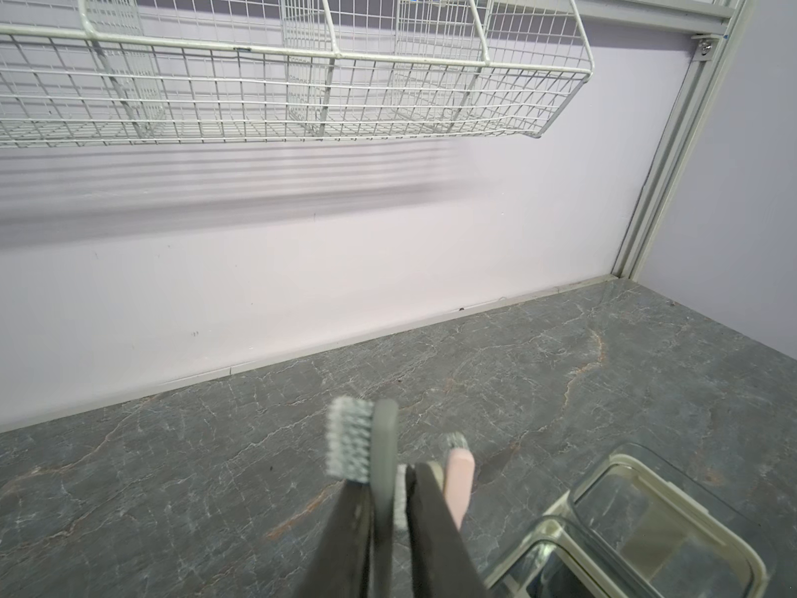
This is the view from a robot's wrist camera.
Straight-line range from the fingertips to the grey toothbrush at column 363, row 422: 2.5 cm.
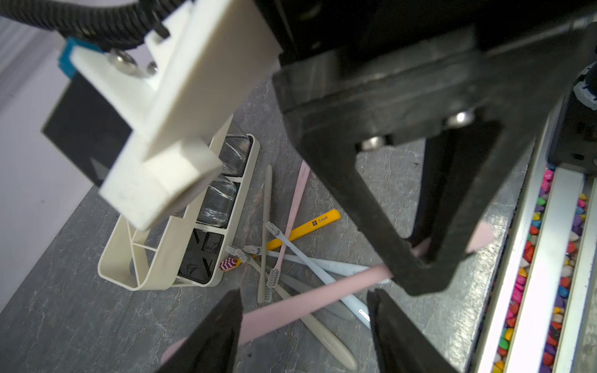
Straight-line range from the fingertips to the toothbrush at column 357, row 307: 16.8 cm.
